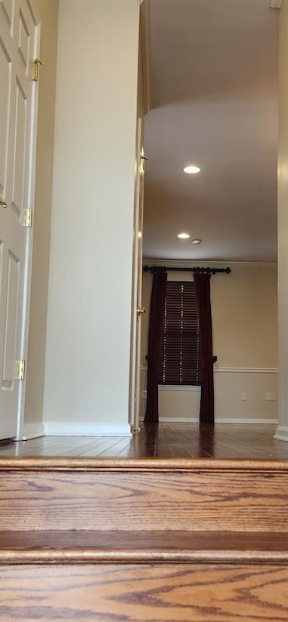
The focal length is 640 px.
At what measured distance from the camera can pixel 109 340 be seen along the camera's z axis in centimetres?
353

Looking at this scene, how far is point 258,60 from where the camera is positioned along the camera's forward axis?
451 cm

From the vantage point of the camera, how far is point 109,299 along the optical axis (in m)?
3.54

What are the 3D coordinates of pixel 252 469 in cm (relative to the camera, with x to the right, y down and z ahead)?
(29, 42, 165)

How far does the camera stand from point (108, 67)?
372 centimetres

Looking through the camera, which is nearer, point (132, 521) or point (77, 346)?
point (132, 521)

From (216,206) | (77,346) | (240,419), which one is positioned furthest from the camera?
(240,419)

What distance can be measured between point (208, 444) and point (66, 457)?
1253mm

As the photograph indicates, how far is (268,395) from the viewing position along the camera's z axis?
9.57 metres

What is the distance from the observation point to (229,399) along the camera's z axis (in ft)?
31.4

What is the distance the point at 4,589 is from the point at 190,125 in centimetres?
480

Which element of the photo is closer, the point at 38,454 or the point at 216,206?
the point at 38,454

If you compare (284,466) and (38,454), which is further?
(38,454)

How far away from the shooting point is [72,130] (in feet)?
12.1

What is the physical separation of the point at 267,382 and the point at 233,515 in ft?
26.8

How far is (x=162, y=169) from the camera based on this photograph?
255 inches

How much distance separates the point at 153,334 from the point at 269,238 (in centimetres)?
228

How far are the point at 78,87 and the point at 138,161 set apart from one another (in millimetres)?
618

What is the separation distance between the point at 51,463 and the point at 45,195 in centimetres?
207

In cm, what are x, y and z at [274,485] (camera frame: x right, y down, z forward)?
(34, 46, 164)

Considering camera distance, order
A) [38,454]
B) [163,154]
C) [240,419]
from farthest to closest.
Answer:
[240,419] → [163,154] → [38,454]

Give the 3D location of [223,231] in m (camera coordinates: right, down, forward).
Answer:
(1.04, -1.04, 8.42)

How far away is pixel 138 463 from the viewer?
166 cm
